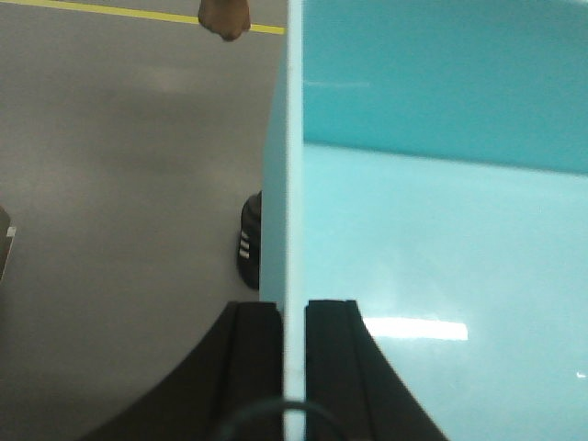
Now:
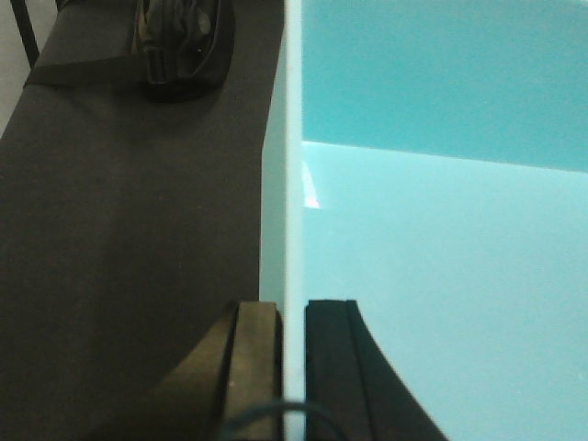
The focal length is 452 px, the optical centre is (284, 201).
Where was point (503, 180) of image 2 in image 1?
[507, 178]
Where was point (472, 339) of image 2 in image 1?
[476, 339]
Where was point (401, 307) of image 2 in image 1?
[404, 306]
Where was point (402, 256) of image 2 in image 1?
[405, 255]
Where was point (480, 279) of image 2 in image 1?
[483, 278]
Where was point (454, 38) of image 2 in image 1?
[459, 33]
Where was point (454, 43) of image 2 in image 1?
[458, 38]
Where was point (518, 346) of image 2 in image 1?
[522, 346]
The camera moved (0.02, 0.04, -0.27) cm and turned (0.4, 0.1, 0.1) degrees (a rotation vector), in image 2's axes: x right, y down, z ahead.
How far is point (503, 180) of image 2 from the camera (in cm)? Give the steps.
Match in image 1: (507, 178)
Lens distortion: small
Corrected for the turn = (507, 178) rotated by (-0.4, -0.1, -0.1) degrees = (506, 181)
Shift in x = 506 - 503 = 3 px, too small to triangulate
Depth ~ 24.7 cm
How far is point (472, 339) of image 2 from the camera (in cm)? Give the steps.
Match in image 1: (476, 339)
Lens distortion: small
Corrected for the turn = (476, 339) rotated by (-0.4, -0.1, -0.1) degrees = (476, 342)
Shift in x = 476 - 472 = 4 px, too small to triangulate
Depth ~ 21.3 cm
